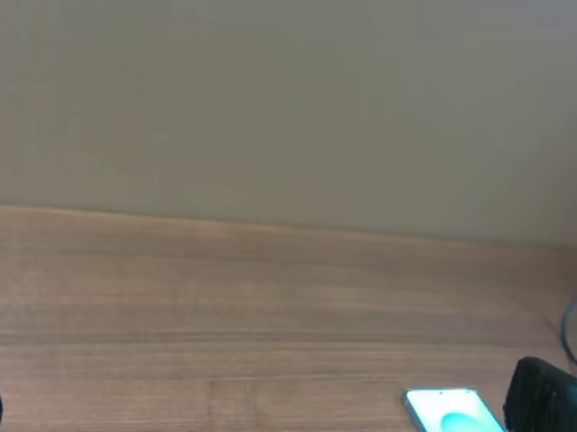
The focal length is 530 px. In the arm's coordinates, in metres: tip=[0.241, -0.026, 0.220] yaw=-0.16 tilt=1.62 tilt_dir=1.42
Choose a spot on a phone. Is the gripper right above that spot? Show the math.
Phone: pixel (459, 427)
Spot straight below the gripper: below the picture
Error right in the picture ≈ 0.205 m
Error up in the picture ≈ 0.232 m
Picture right, in the arm's axes = (cos(yaw), sin(yaw)) = (cos(-0.16), sin(-0.16)) = (0.987, -0.159)
Picture up, in the arm's axes = (-sin(yaw), cos(yaw)) = (0.159, 0.987)
Move = error right × picture right + error up × picture up = 0.205 × (0.987, -0.159) + 0.232 × (0.159, 0.987) = (0.239, 0.196) m
New position = tip + move = (0.241, -0.026) + (0.239, 0.196) = (0.480, 0.170) m
Length of the move = √(0.239² + 0.196²) = 0.309 m
Lined up (within 0.02 m)? 0.309 ≥ 0.02, so no
